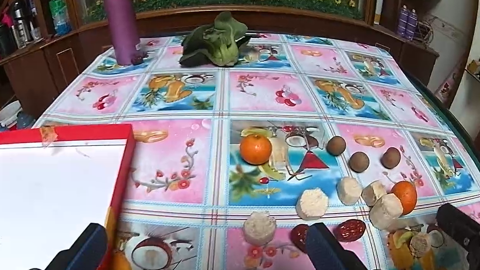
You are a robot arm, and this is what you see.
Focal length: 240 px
Q: Would the horizontal pixel coordinate of the centre be larger than that of the red-edged tray at [28, 190]?
A: yes
Q: If you faced the camera, which of your ears, right or left, would be farther from the red-edged tray at [28, 190]?
A: left
